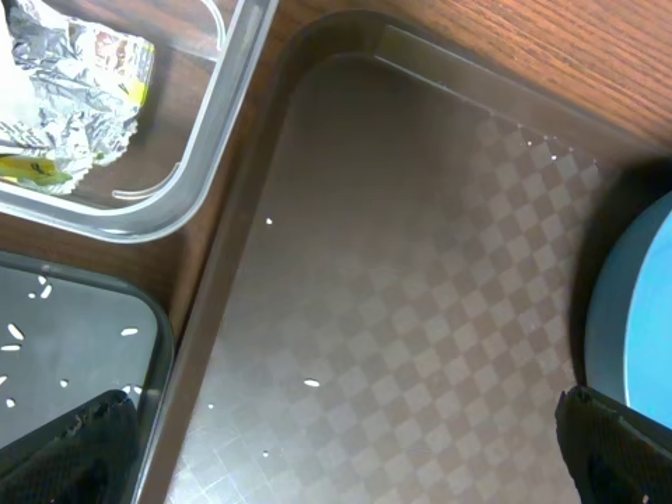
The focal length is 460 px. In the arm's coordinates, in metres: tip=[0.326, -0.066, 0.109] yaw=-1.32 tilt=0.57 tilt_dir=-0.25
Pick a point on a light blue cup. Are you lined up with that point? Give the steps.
Light blue cup: pixel (671, 364)
Spot straight below the gripper: (265, 336)
Error right in the picture ≈ 0.239 m
Error up in the picture ≈ -0.024 m
Picture right, in the arm's axes = (cos(yaw), sin(yaw)) = (cos(-1.32), sin(-1.32)) = (0.248, -0.969)
Picture up, in the arm's axes = (-sin(yaw), cos(yaw)) = (0.969, 0.248)
Move = error right * picture right + error up * picture up = 0.239 * (0.248, -0.969) + (-0.024) * (0.969, 0.248) = (0.036, -0.238) m
Goal = tip + move = (0.326, -0.066) + (0.036, -0.238) = (0.362, -0.304) m
Distance to move = sqrt(0.036^2 + (-0.238)^2) = 0.241 m
Lined up (within 0.02 m)? 0.241 >= 0.02, so no
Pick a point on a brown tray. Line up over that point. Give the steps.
Brown tray: pixel (438, 195)
Spot straight below the gripper: (265, 336)
Error right in the picture ≈ 0.086 m
Error up in the picture ≈ 0.068 m
Picture right, in the arm's axes = (cos(yaw), sin(yaw)) = (cos(-1.32), sin(-1.32)) = (0.248, -0.969)
Picture up, in the arm's axes = (-sin(yaw), cos(yaw)) = (0.969, 0.248)
Move = error right * picture right + error up * picture up = 0.086 * (0.248, -0.969) + 0.068 * (0.969, 0.248) = (0.087, -0.066) m
Goal = tip + move = (0.326, -0.066) + (0.087, -0.066) = (0.413, -0.132) m
Distance to move = sqrt(0.087^2 + (-0.066)^2) = 0.109 m
Lined up already (within 0.02 m)? 0.109 >= 0.02, so no
